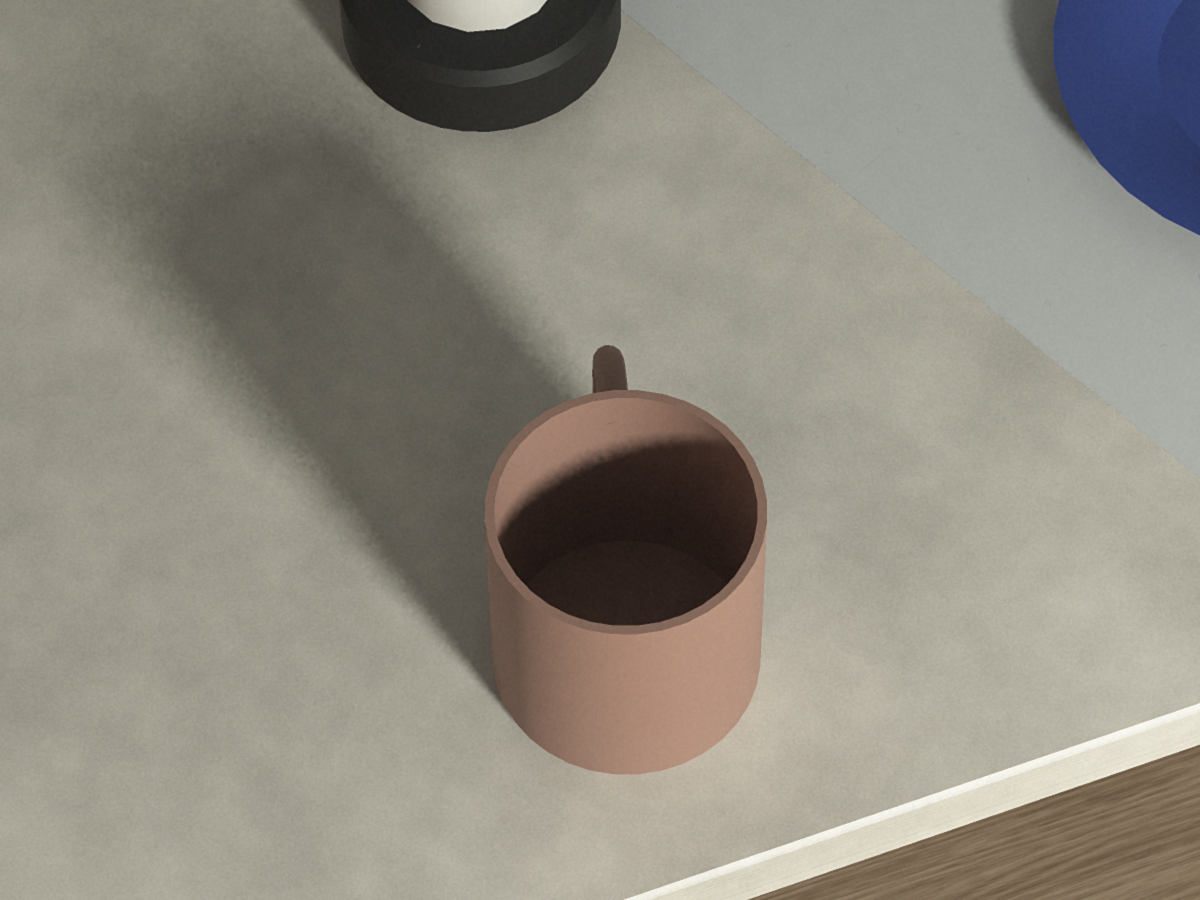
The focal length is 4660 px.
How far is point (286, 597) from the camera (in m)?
1.538
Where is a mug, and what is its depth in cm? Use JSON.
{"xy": [626, 553], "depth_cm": 154.1}
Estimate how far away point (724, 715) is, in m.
1.497
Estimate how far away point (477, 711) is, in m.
1.516
